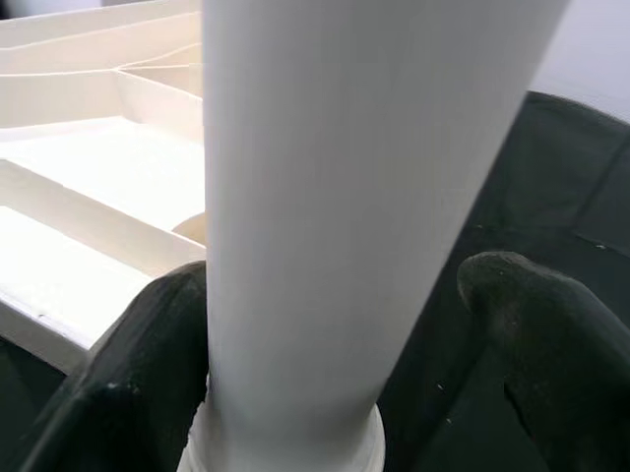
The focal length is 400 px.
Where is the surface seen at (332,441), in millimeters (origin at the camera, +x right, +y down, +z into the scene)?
(3, 42, 79)

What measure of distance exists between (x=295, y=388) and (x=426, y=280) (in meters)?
0.028

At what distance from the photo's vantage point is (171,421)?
6.3 cm

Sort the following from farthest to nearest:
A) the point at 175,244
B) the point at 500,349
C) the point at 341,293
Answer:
1. the point at 175,244
2. the point at 500,349
3. the point at 341,293

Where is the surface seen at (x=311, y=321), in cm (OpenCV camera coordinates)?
(-0.1, 1.3, 5.8)

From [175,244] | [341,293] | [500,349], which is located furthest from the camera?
[175,244]

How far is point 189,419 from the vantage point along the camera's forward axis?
0.069m

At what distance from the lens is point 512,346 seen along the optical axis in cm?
7.6

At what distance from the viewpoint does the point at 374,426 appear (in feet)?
0.299

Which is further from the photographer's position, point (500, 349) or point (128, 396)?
point (500, 349)

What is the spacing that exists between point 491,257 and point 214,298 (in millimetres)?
65

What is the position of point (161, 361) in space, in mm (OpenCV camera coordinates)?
(-24, 20, 62)

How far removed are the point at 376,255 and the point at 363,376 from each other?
0.090ft

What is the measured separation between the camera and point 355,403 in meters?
0.075

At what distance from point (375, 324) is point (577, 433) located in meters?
0.036

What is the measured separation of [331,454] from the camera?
0.082m

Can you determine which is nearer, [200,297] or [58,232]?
[200,297]

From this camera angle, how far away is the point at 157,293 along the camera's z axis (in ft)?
0.229

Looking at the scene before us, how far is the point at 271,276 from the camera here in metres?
0.055

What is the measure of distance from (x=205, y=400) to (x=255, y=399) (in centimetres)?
1.5

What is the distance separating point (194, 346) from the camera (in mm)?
69

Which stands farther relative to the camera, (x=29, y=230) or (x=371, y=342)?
(x=29, y=230)
